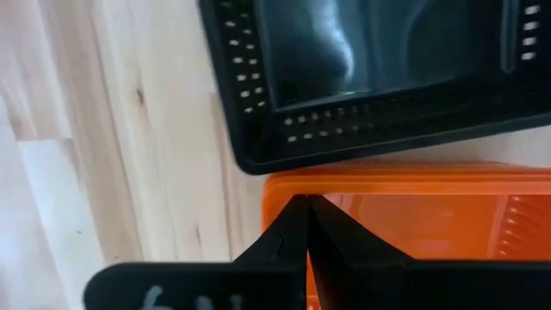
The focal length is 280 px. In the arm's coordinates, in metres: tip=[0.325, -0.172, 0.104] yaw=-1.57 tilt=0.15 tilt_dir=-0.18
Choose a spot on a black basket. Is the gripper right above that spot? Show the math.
Black basket: at (370, 86)
Where the gripper would land: (289, 151)
Error right in the picture ≈ 0.056 m
Error up in the picture ≈ 0.049 m
Picture right, in the arm's axes = (cos(yaw), sin(yaw)) = (cos(-1.57), sin(-1.57)) = (0.001, -1.000)
Picture up, in the arm's axes = (-sin(yaw), cos(yaw)) = (1.000, 0.001)
Move = error right × picture right + error up × picture up = 0.056 × (0.001, -1.000) + 0.049 × (1.000, 0.001) = (0.049, -0.056) m
New position = tip + move = (0.325, -0.172) + (0.049, -0.056) = (0.374, -0.228) m
Distance to move = √(0.049² + (-0.056)²) = 0.074 m
Lined up (within 0.02 m)? 0.074 ≥ 0.02, so no
